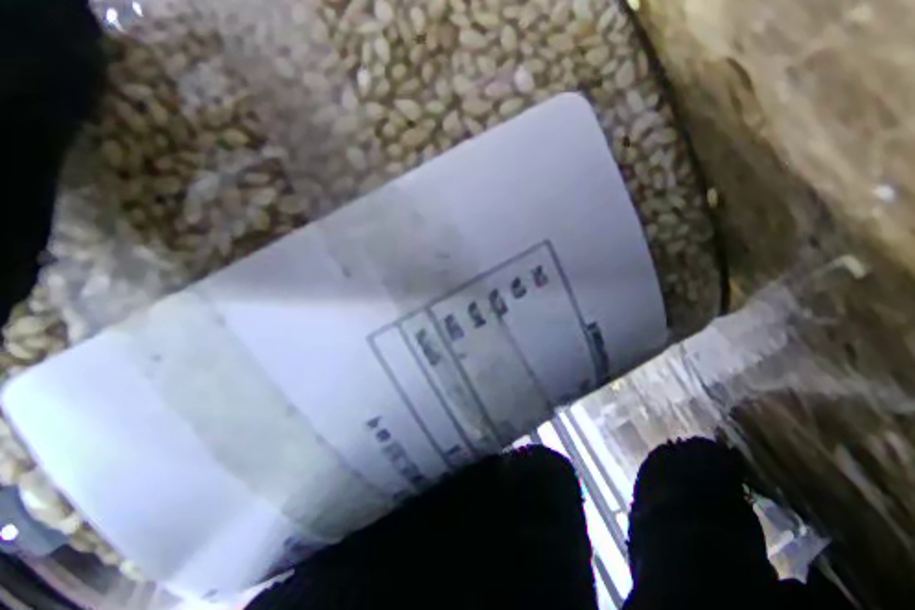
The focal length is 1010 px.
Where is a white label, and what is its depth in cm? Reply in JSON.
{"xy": [370, 354], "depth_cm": 9.6}
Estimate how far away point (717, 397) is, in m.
0.154
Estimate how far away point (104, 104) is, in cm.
8.7
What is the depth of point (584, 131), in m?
0.096
